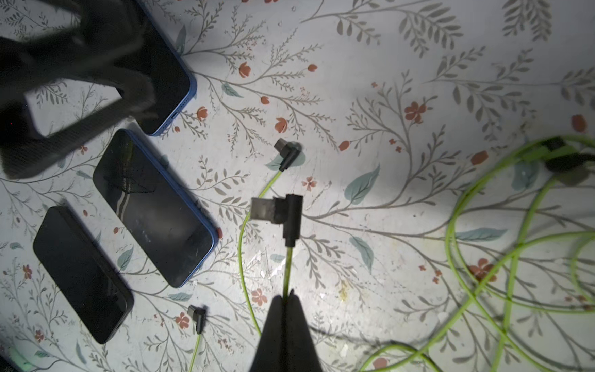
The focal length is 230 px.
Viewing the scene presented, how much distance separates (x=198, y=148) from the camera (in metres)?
0.20

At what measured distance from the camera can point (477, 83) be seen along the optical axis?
148mm

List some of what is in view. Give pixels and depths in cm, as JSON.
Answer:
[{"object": "phones", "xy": [154, 208], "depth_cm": 21.1}]

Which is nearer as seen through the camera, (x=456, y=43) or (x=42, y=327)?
(x=456, y=43)

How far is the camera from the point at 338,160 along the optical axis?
0.567 ft

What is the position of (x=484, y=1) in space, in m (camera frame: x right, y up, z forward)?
(0.117, 0.108, 0.145)

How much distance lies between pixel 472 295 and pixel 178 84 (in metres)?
0.27

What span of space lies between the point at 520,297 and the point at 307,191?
0.482ft

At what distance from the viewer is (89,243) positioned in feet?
0.79

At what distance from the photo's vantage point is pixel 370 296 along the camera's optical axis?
17.2 centimetres

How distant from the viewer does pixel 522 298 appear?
149 mm

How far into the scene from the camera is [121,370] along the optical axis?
0.796ft

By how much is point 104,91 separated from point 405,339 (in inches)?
13.59

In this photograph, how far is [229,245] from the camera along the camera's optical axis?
7.91 inches

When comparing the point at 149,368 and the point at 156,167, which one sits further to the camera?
the point at 149,368

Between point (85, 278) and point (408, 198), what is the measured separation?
324 mm

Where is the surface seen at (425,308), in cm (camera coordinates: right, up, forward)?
(8.7, -7.8, 16.3)

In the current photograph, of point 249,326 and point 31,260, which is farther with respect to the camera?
point 31,260
